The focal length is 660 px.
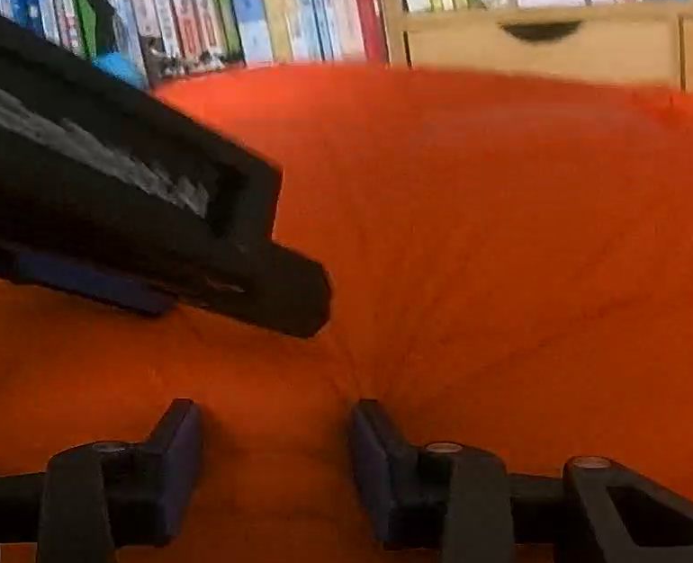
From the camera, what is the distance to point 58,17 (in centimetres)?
53.6

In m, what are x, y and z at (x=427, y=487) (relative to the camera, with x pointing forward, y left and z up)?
(0.096, -0.012, -0.030)

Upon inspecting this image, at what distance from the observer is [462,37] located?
51.9 centimetres

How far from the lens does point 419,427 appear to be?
0.131m

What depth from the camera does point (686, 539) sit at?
73mm

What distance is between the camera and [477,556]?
7.0 centimetres

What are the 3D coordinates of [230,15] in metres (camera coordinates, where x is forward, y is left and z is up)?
(0.572, 0.101, 0.240)

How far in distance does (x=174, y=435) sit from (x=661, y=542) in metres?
0.077

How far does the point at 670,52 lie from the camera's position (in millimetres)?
501

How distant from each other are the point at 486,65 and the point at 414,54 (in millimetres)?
60

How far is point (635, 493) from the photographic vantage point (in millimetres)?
83

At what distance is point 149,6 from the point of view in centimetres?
55.5

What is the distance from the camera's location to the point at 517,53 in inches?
20.42

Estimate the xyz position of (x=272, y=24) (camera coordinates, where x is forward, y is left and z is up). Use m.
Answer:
(0.576, 0.064, 0.231)
